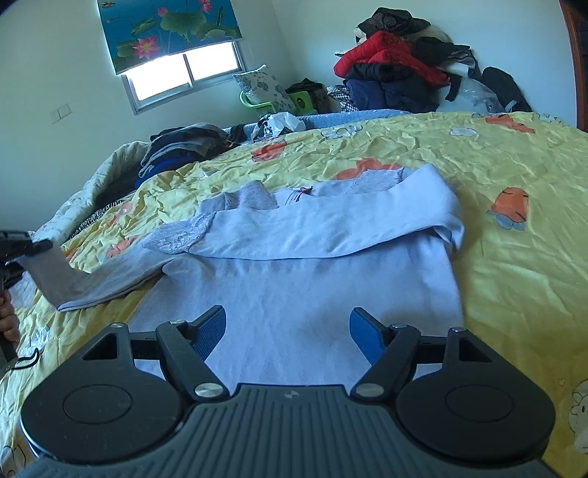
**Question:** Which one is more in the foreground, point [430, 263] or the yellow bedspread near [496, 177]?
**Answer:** Between point [430, 263] and the yellow bedspread near [496, 177], the one more in the foreground is point [430, 263].

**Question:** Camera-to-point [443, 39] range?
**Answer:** The scene depth at point [443, 39] is 120.4 cm.

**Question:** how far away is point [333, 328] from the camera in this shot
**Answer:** Along the camera's viewing axis, point [333, 328] is 17.7 cm out.

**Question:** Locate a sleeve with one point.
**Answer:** [93, 286]

